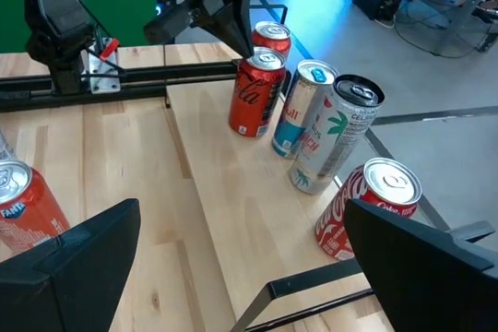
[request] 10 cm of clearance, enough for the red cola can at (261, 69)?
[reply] Yes
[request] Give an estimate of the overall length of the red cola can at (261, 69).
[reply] Estimated 12.4 cm.
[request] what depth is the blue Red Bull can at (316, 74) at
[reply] It's 35.8 cm away.
